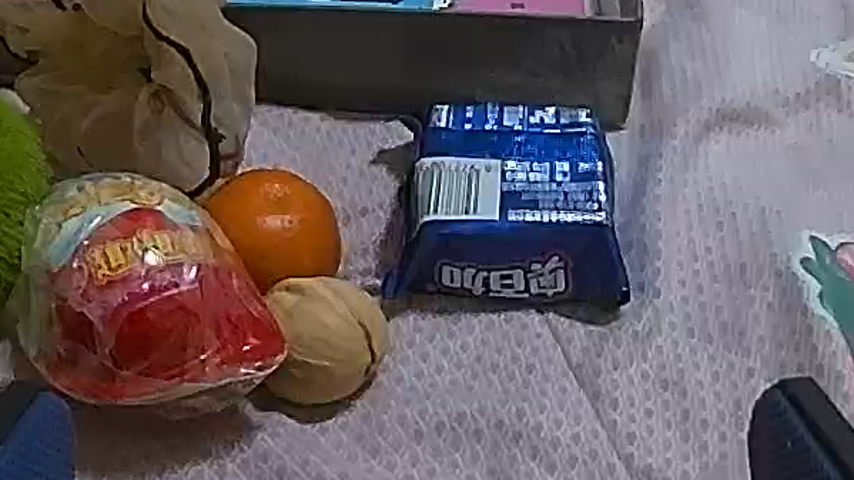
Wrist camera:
Would the blue snack packet at pixel (509, 204) be too wide to fit between fingers spread 2.4cm apart?
yes
Answer up or down. In the frame, which way is the blue snack packet at pixel (509, 204) from the box at pixel (494, 43)?
down
